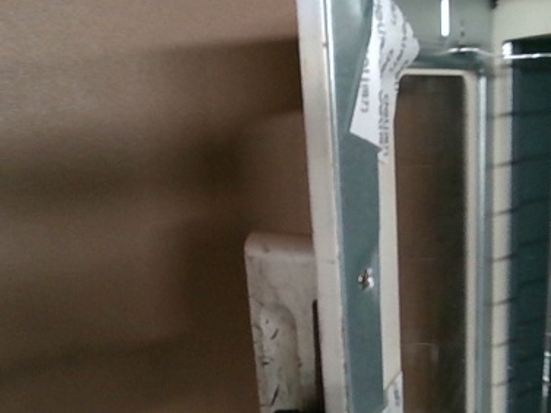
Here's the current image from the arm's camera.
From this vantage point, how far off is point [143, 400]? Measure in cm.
About 26 centimetres from the camera.

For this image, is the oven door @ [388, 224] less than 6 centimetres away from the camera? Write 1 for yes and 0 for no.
0

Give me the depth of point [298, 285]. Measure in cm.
Point [298, 285] sits about 15 centimetres away.

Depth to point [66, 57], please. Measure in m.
0.23 metres or so.

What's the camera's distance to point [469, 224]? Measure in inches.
Somewhere near 10 inches.

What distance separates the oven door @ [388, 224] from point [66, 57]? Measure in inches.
It's about 6 inches.

